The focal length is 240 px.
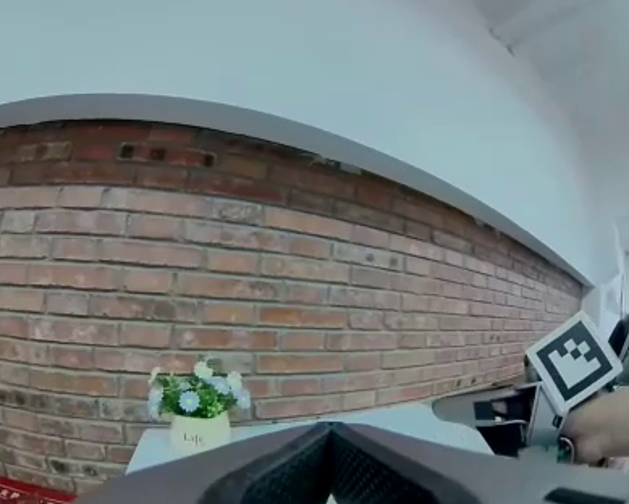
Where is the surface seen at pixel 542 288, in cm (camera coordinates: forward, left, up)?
(109.9, -133.2, -14.6)

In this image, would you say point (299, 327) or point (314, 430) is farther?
point (299, 327)

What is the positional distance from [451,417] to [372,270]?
474 mm

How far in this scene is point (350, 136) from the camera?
52.1 cm

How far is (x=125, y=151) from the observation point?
1.558ft

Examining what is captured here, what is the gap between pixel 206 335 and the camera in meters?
0.483

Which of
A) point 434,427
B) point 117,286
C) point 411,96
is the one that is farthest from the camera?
point 411,96

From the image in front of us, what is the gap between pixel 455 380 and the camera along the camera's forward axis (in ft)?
2.413

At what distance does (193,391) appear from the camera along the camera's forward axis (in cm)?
36.0

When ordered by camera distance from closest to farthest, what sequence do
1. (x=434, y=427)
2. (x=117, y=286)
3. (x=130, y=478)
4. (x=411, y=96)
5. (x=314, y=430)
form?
(x=130, y=478) → (x=314, y=430) → (x=117, y=286) → (x=434, y=427) → (x=411, y=96)

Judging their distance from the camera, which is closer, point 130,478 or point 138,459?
point 130,478

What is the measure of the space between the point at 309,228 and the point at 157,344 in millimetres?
438

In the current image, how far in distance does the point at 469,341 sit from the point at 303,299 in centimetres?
69.2

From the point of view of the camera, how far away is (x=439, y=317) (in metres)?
0.733

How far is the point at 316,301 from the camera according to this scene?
0.586m

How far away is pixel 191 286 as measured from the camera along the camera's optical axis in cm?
49.0

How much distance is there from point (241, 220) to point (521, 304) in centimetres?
130.5

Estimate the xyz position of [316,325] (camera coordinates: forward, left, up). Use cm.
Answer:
(57.6, -0.3, -17.9)

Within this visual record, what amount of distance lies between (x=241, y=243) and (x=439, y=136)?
0.608 meters

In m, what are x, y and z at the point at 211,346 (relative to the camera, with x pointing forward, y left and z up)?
(0.482, 0.230, -0.200)

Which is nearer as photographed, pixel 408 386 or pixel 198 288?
pixel 198 288

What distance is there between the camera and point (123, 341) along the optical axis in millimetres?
417

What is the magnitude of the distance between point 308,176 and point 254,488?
63.2cm
